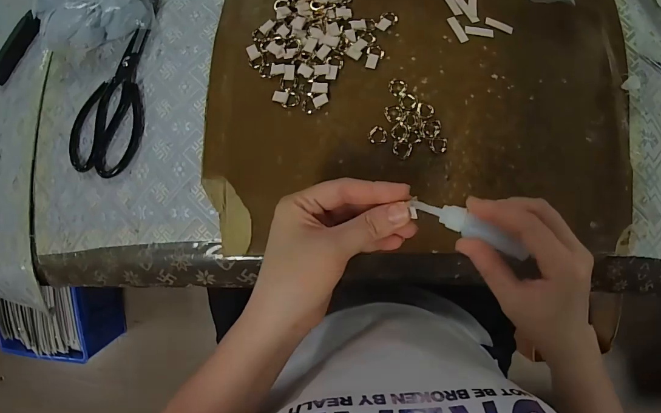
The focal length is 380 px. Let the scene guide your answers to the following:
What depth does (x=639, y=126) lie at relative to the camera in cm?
32.7

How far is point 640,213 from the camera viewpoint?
316mm

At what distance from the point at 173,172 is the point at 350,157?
17.7cm

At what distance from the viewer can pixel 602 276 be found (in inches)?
12.95

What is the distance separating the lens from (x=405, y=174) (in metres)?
0.33

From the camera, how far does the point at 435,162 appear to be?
0.33 m

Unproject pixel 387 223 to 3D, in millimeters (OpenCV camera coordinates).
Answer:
(37, 11, 245)

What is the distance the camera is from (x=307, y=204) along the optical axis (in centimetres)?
25.7

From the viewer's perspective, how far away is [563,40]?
32.9 centimetres

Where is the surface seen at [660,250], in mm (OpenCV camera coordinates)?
(387, 34, 315)

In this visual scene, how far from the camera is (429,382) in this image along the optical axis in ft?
0.69

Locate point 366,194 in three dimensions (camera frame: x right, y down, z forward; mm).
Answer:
(24, -8, 254)

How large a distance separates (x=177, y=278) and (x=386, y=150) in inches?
9.63

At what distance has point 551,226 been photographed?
208 mm
